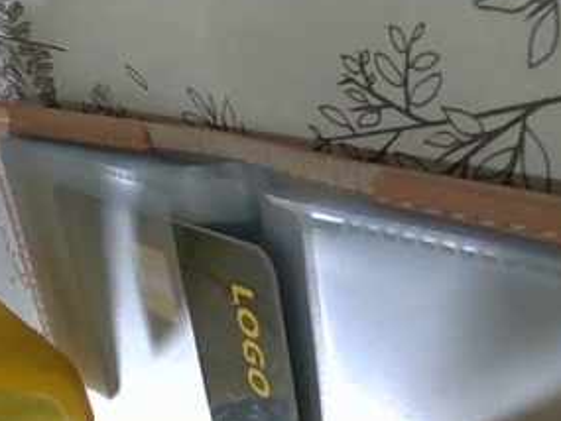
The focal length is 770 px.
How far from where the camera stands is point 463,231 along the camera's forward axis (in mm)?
70

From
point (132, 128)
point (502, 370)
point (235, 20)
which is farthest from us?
point (132, 128)

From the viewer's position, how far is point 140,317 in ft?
0.401

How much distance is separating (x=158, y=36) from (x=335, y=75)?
33 mm

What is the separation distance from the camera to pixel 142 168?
0.355ft

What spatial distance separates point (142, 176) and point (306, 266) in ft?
0.105

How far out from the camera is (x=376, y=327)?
8.1 cm

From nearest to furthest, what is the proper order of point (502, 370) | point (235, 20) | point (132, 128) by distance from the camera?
point (502, 370)
point (235, 20)
point (132, 128)

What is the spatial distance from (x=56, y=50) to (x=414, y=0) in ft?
0.252

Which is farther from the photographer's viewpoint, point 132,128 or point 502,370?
point 132,128

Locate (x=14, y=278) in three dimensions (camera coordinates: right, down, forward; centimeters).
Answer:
(-6.6, 1.7, 18.9)

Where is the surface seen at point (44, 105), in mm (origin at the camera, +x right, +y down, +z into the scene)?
(-43, -19, 141)

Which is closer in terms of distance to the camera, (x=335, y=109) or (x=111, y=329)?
(x=335, y=109)

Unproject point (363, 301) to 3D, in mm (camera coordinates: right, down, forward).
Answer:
(9, 10, 81)

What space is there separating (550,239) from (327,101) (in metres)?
0.031

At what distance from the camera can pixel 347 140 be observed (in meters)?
0.085

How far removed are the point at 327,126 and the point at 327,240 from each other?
13mm

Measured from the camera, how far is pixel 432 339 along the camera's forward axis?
0.247 ft

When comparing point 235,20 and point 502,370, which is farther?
point 235,20

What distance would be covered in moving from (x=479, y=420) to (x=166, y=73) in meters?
0.063

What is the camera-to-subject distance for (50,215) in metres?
0.136

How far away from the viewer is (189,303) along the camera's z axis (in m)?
0.108

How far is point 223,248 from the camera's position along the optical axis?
0.096 metres
